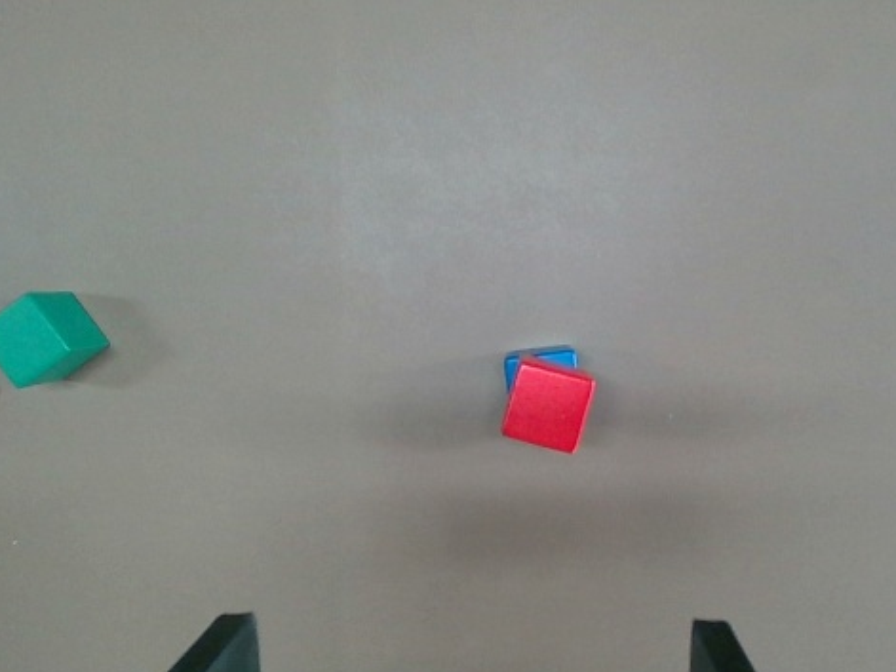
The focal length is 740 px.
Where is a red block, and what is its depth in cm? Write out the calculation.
Location: (548, 408)
Endpoints: (537, 446), (560, 366)
Apparent span = sqrt((560 - 537)^2 + (446 - 366)^2) = 83 px
Actual span: about 5.3 cm
Depth = focal length * actual span / apparent span = 740 * 5.3 / 83 = 47.3 cm
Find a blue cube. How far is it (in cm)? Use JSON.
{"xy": [565, 358], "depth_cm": 50.5}
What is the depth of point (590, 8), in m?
0.526
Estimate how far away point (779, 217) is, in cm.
54.5
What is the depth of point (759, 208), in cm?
54.5
